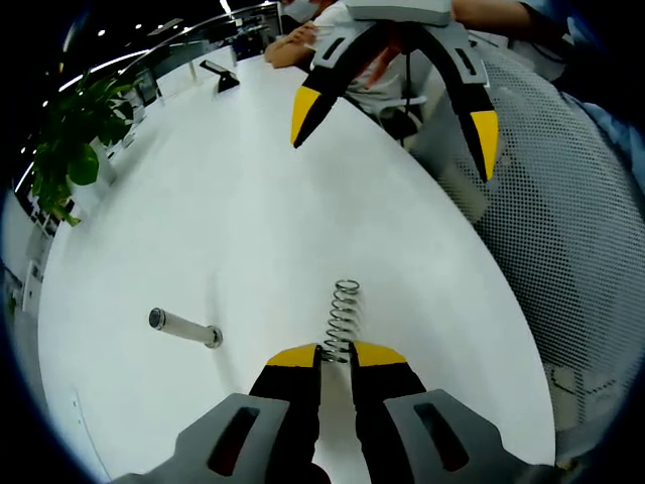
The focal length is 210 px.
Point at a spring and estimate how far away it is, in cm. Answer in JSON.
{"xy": [343, 320], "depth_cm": 13.0}
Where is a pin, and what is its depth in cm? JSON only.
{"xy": [184, 326], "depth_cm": 9.5}
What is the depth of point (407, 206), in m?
0.176
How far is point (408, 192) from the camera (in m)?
0.184
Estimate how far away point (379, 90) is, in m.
0.644
